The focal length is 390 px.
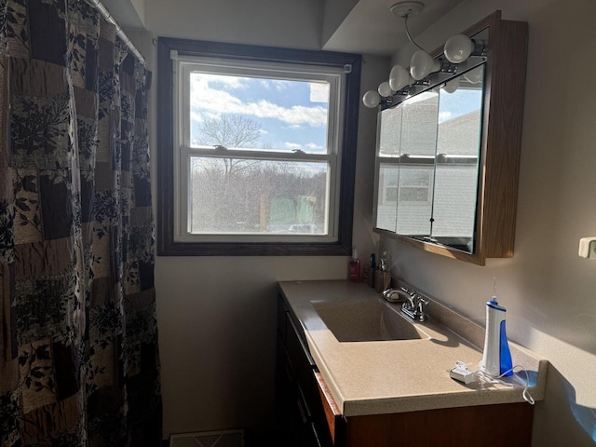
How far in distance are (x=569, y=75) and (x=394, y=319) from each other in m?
1.10

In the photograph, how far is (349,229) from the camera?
2.21m

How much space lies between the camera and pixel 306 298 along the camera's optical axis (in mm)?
1866

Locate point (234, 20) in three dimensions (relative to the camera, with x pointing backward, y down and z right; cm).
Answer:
(-198, -103, -32)

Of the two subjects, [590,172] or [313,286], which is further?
[313,286]

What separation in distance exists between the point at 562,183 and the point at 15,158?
1.37 meters

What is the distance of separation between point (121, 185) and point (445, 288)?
4.48 ft

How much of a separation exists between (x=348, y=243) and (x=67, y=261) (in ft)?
5.03

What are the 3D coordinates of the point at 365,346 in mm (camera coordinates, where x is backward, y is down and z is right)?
(-1315, 416, 227)

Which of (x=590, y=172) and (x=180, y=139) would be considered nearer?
(x=590, y=172)

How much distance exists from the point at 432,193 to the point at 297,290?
0.85 meters

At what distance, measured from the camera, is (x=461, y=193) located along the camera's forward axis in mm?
1361

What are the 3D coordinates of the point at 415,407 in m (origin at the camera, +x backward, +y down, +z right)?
(-1.02, 0.48, 0.31)

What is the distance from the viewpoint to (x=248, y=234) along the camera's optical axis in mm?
2148

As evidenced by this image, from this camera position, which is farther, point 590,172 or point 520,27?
point 520,27

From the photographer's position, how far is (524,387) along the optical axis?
1086 mm

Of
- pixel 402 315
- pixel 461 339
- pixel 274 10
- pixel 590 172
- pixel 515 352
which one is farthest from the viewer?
pixel 274 10

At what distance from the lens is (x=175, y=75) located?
2.00 meters

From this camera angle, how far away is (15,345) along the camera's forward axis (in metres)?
0.80

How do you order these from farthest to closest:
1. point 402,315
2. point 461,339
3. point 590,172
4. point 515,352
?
point 402,315 → point 461,339 → point 515,352 → point 590,172

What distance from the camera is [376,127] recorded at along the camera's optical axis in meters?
2.17

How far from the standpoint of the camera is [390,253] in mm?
2094

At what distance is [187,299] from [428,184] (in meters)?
1.37
